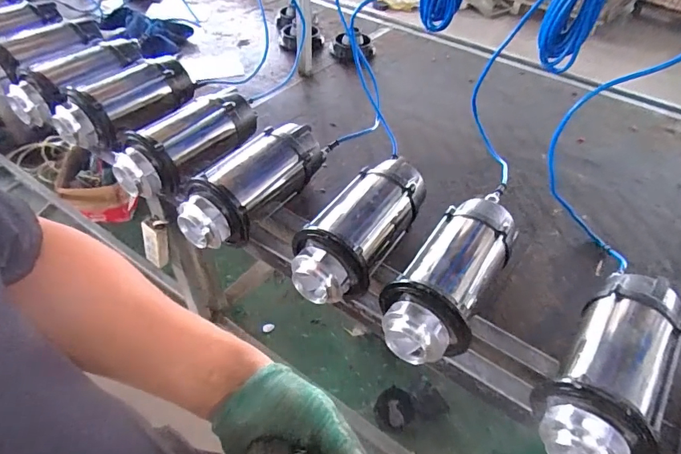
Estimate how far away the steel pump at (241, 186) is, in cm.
82.2
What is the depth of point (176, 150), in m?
0.85
